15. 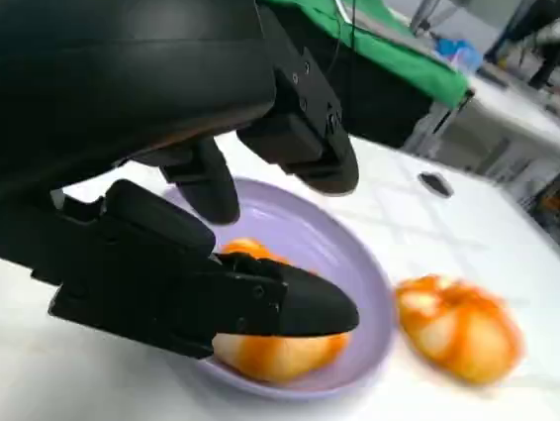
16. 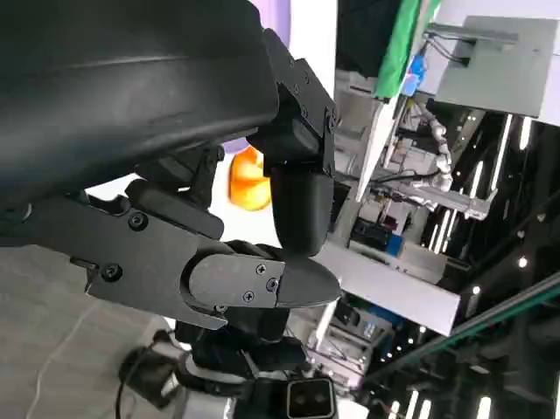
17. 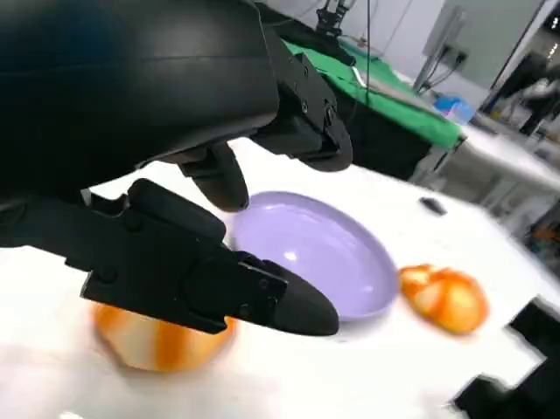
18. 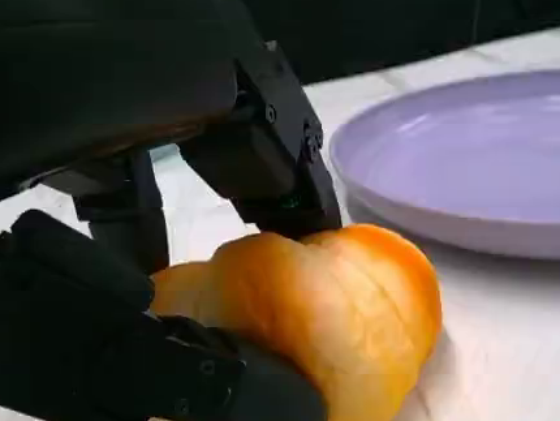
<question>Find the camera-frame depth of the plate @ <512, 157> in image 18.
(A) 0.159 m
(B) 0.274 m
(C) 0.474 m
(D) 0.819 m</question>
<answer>(B)</answer>
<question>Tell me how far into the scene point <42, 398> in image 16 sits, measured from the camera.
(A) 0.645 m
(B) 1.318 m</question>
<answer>(B)</answer>
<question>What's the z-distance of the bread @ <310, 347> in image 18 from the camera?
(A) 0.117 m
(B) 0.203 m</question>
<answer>(A)</answer>
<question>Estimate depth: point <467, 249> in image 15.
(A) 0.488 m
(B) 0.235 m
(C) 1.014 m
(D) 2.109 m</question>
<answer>(A)</answer>
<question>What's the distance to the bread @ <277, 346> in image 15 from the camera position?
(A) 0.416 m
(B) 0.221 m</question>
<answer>(B)</answer>
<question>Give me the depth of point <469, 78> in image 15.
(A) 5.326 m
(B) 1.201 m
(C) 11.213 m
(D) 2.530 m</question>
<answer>(B)</answer>
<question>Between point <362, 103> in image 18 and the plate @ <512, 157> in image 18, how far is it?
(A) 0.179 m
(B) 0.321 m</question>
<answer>(A)</answer>
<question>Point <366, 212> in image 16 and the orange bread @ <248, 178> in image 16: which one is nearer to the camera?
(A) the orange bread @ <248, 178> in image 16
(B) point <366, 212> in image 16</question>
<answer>(A)</answer>
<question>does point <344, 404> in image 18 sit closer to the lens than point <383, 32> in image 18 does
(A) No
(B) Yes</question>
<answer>(B)</answer>
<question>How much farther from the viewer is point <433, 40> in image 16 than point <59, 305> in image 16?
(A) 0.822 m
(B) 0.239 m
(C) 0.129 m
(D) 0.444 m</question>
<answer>(B)</answer>
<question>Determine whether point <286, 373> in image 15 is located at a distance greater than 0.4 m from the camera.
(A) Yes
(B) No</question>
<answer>(B)</answer>
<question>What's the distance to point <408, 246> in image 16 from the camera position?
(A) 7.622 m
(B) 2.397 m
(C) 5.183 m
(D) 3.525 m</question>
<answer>(C)</answer>
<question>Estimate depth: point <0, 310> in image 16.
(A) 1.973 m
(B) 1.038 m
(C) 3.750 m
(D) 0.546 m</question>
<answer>(B)</answer>
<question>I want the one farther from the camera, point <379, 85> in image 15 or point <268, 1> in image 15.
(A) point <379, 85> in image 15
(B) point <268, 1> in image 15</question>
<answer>(A)</answer>
